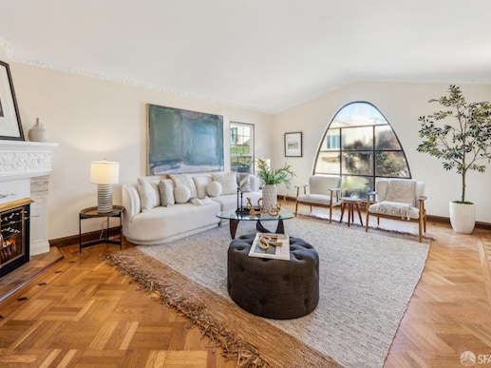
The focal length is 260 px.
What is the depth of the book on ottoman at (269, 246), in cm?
222.8
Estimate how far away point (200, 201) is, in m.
4.26
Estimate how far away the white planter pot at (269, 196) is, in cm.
375.0
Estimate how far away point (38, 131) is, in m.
3.04
